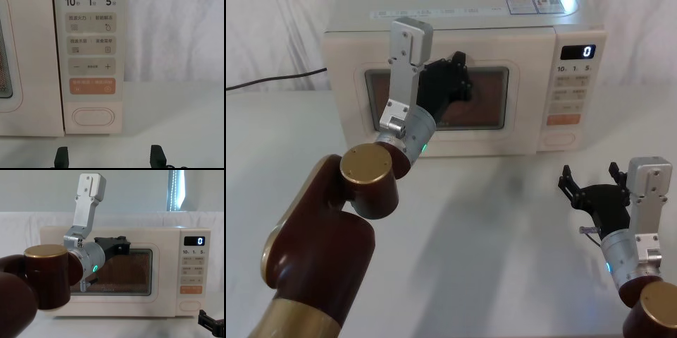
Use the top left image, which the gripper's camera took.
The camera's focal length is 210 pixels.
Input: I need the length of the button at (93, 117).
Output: 5.8 cm
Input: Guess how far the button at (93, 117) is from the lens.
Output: 28.6 cm
